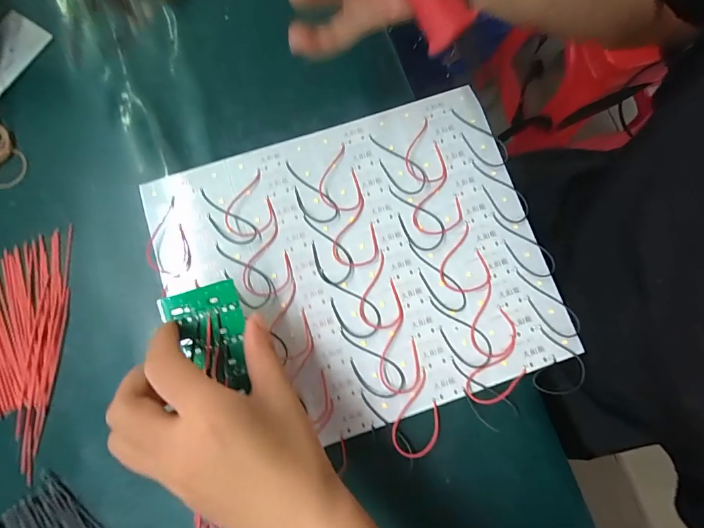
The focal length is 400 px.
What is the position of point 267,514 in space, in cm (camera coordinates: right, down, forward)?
(-4.1, 12.2, 19.8)

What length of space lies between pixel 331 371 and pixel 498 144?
8.60 inches

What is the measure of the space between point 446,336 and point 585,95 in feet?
2.448

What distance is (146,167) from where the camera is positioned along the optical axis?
31.9 cm

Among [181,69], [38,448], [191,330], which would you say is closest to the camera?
[191,330]

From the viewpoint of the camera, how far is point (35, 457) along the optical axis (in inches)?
11.02

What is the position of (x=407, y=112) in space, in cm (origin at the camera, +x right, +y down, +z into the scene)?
(4.5, -12.4, 32.7)

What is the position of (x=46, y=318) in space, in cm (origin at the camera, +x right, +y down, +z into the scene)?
(-22.4, 4.0, 29.8)

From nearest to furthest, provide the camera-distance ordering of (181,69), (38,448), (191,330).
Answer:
(191,330) < (38,448) < (181,69)

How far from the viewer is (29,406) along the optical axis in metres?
0.285

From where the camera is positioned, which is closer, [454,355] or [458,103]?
[454,355]

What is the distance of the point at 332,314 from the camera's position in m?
0.301

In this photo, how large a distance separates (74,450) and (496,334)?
311 millimetres

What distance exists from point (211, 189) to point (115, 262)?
0.305 feet

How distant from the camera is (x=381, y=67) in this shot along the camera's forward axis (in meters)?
0.373

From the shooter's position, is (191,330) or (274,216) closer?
(191,330)

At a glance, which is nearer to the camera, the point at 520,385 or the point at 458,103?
the point at 520,385

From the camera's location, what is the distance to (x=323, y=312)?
30.2 centimetres

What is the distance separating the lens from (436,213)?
0.313 meters

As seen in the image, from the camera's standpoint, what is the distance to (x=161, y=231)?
31.0cm

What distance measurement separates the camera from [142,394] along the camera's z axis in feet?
0.707

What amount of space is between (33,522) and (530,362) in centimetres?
35.4

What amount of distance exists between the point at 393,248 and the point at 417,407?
0.118 m
